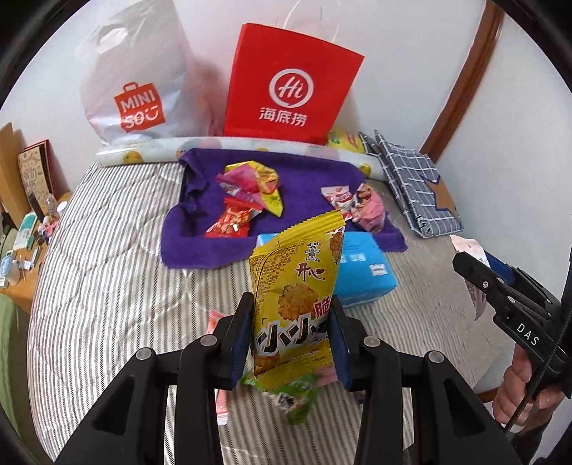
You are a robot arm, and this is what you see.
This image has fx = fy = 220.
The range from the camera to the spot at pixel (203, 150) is 337 mm.
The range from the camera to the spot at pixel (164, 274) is 228 mm.
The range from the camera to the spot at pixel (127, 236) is 239 mm.
